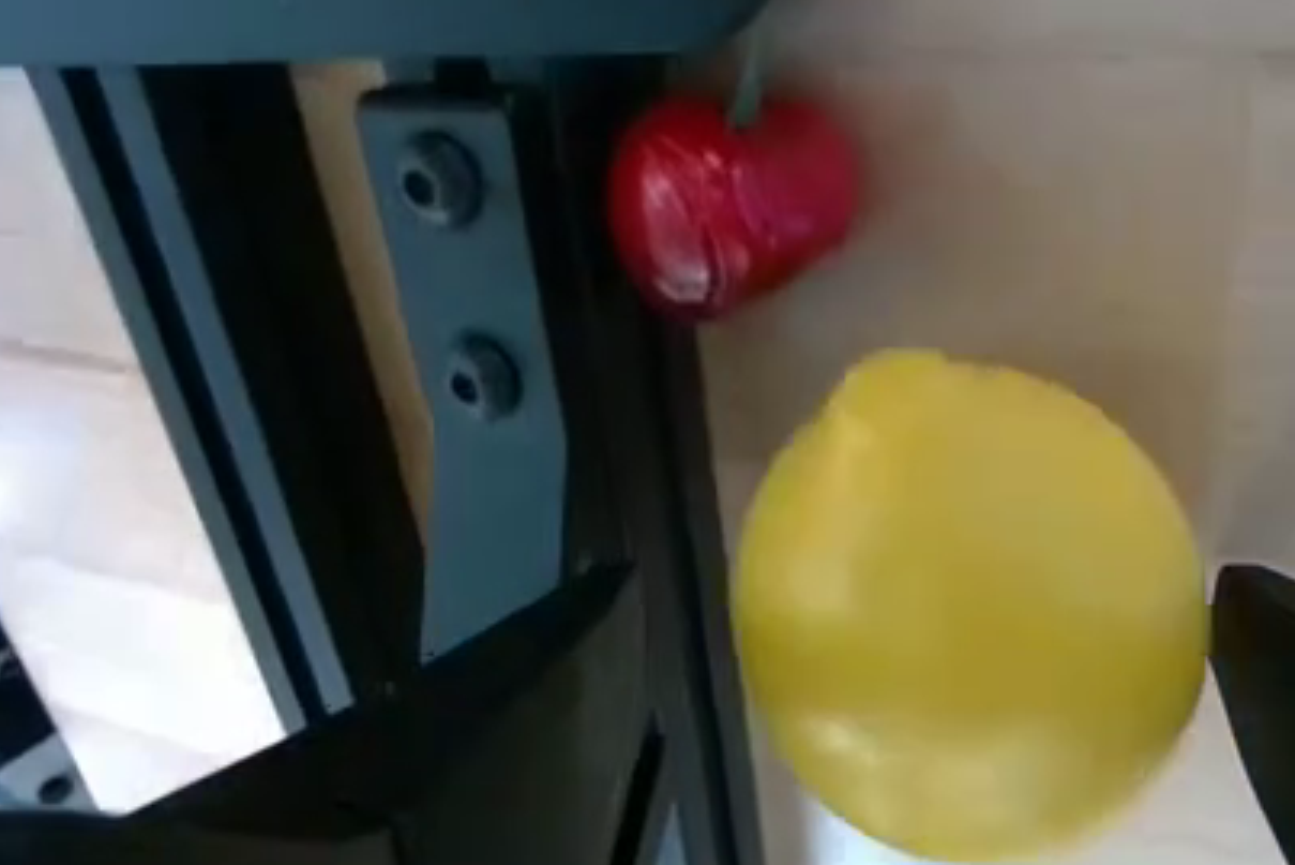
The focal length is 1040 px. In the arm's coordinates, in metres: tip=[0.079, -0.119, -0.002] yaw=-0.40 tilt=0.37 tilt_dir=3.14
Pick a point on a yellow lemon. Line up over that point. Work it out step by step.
Yellow lemon: at (965, 606)
Going straight down, the gripper lands at: (898, 603)
Error right in the image ~ 0.009 m
Error up in the image ~ 0.012 m
Image right, in the arm's axes = (cos(yaw), sin(yaw)) = (cos(-0.40), sin(-0.40)) = (0.921, -0.389)
Image up, in the arm's axes = (-sin(yaw), cos(yaw)) = (0.389, 0.921)
Move = error right * image right + error up * image up = 0.009 * (0.921, -0.389) + 0.012 * (0.389, 0.921) = (0.013, 0.008) m
New position = tip + move = (0.079, -0.119) + (0.013, 0.008) = (0.092, -0.111) m
Distance to move = sqrt(0.013**2 + 0.008**2) = 0.015 m
Lined up before the move (within 0.02 m)? 0.015 < 0.02, so yes
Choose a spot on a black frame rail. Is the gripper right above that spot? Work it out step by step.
Black frame rail: at (409, 252)
Going straight down, the gripper lands at: (898, 603)
Error right in the image ~ -0.050 m
Error up in the image ~ 0.035 m
Image right, in the arm's axes = (cos(yaw), sin(yaw)) = (cos(-0.40), sin(-0.40)) = (0.921, -0.389)
Image up, in the arm's axes = (-sin(yaw), cos(yaw)) = (0.389, 0.921)
Move = error right * image right + error up * image up = -0.050 * (0.921, -0.389) + 0.035 * (0.389, 0.921) = (-0.032, 0.052) m
New position = tip + move = (0.079, -0.119) + (-0.032, 0.052) = (0.047, -0.067) m
Distance to move = sqrt((-0.032)**2 + 0.052**2) = 0.061 m
Lined up (within 0.02 m)? 0.061 >= 0.02, so no
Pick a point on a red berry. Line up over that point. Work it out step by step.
Red berry: at (731, 194)
Going straight down, the gripper lands at: (898, 603)
Error right in the image ~ -0.018 m
Error up in the image ~ 0.042 m
Image right, in the arm's axes = (cos(yaw), sin(yaw)) = (cos(-0.40), sin(-0.40)) = (0.921, -0.389)
Image up, in the arm's axes = (-sin(yaw), cos(yaw)) = (0.389, 0.921)
Move = error right * image right + error up * image up = -0.018 * (0.921, -0.389) + 0.042 * (0.389, 0.921) = (0.000, 0.046) m
New position = tip + move = (0.079, -0.119) + (0.000, 0.046) = (0.079, -0.073) m
Distance to move = sqrt(0.000**2 + 0.046**2) = 0.046 m
Lined up before the move (within 0.02 m)? 0.046 >= 0.02, so no
